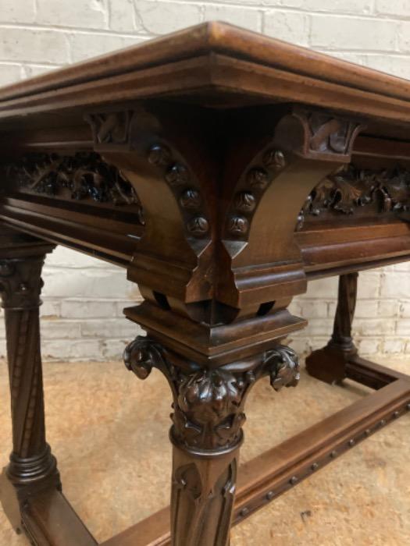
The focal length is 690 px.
Tell me if the turned column leg at (207, 433) would slide into a 18 cm opening without touching the sides.
[A] No
[B] Yes
Answer: B
What's the overall length of the painted brick at (353, 33)?
[A] 29 cm
[B] 19 cm
Answer: B
Estimate how far the painted brick at (353, 33) lies from the turned column leg at (207, 433) in the physical scene.
[A] 115 cm
[B] 28 cm
[C] 57 cm
Answer: A
